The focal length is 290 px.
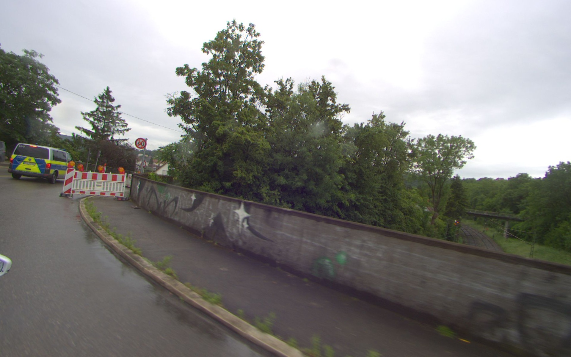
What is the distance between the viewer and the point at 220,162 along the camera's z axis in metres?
19.2

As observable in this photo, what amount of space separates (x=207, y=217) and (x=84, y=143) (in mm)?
41851

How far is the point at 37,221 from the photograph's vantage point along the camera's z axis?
23.1 ft

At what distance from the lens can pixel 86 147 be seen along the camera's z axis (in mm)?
44818

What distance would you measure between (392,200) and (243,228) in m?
33.6

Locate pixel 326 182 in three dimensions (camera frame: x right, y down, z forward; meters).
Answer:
(2.73, -0.29, 20.47)

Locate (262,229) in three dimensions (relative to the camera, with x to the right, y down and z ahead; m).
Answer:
(-0.45, 0.77, 5.45)

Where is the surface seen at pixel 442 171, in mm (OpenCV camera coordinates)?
(28208, -2544, 53205)

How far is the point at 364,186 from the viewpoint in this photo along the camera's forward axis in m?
27.9

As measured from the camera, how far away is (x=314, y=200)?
21.6 metres

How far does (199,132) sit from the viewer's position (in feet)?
77.1

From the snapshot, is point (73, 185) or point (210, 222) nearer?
point (210, 222)

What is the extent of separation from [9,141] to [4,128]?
119cm

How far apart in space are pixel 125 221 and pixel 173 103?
1656 centimetres

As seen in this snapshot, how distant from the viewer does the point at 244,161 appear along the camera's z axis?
63.2 feet

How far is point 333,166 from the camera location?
836 inches

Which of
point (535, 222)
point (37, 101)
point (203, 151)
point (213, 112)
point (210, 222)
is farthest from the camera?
point (535, 222)

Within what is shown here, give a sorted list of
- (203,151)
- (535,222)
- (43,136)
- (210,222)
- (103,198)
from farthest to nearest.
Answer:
(535,222)
(43,136)
(203,151)
(103,198)
(210,222)

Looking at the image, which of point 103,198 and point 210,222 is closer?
point 210,222

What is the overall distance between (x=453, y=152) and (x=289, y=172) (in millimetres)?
42864

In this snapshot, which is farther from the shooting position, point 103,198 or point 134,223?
point 103,198

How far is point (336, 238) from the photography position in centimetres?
443

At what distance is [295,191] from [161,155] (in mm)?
10489
